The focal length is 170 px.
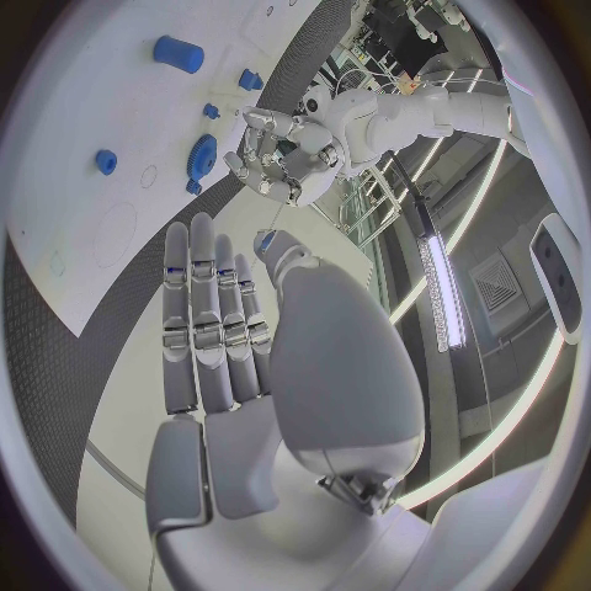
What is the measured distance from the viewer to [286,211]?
1296 mm

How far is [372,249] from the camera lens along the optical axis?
3.073 m

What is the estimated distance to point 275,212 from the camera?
4.399 feet

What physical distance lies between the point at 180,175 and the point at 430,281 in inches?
30.87

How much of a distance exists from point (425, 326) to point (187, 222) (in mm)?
2679

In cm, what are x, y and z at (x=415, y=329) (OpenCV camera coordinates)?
(179.3, 39.2, 197.7)

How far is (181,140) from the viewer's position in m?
0.145

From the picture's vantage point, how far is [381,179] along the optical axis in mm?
1164

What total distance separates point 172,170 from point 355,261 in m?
1.444

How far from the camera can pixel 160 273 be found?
0.945ft

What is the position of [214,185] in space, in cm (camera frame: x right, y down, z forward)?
(-17.6, -20.6, 33.4)

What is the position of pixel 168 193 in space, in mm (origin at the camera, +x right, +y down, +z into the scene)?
(-173, -115, 181)

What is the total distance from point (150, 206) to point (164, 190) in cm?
2.6

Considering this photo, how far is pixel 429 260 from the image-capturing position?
0.526m

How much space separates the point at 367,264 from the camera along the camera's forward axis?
4.667 ft

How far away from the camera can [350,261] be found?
4.586ft

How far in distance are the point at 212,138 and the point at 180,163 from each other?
0.197ft

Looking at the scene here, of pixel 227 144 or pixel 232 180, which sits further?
pixel 232 180

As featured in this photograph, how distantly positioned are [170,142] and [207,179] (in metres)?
0.158
